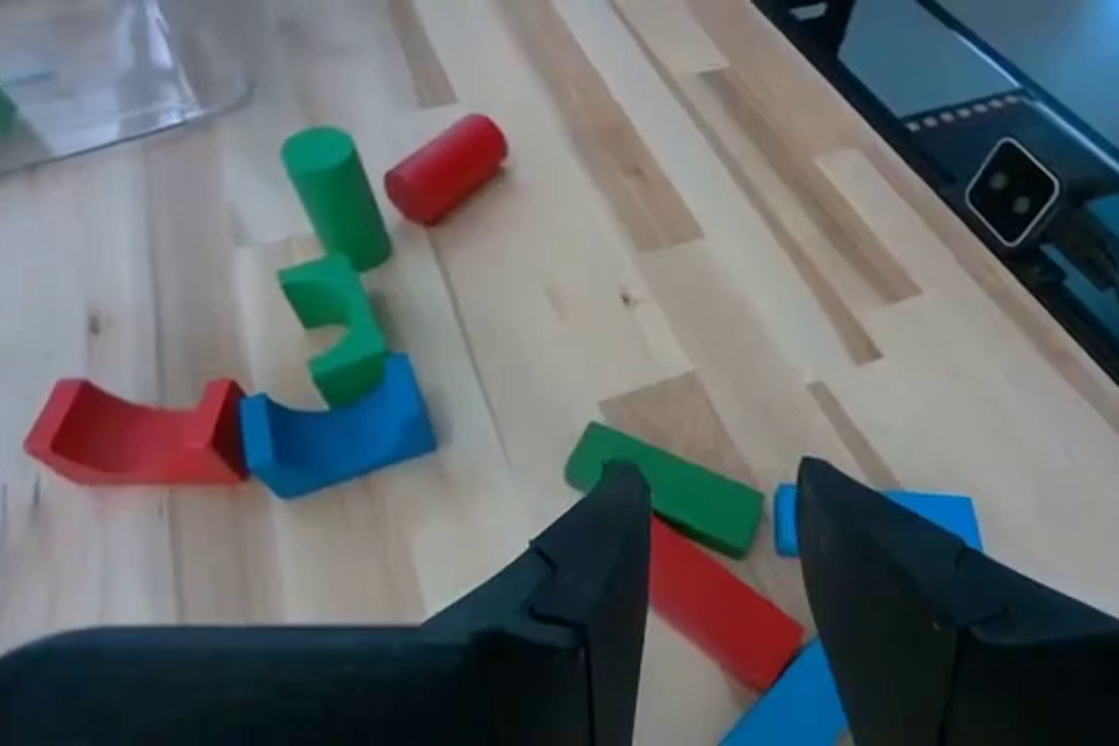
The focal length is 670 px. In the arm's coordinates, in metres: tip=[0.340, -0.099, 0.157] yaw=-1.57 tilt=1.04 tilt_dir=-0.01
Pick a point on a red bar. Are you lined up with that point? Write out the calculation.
Red bar: at (715, 608)
Where the gripper would land if it went straight down: (678, 718)
Gap right in the image ≈ 0.013 m
Gap up in the image ≈ 0.031 m
Image right, in the arm's axes = (cos(yaw), sin(yaw)) = (cos(-1.57), sin(-1.57)) = (0.001, -1.000)
Image up, in the arm's axes = (-sin(yaw), cos(yaw)) = (1.000, 0.001)
Move = gap right × image right + gap up × image up = 0.013 × (0.001, -1.000) + 0.031 × (1.000, 0.001) = (0.031, -0.013) m
Goal = tip + move = (0.340, -0.099) + (0.031, -0.013) = (0.371, -0.112) m
Distance to move = √(0.031² + (-0.013)²) = 0.034 m
Lined up (within 0.02 m)? 0.034 ≥ 0.02, so no
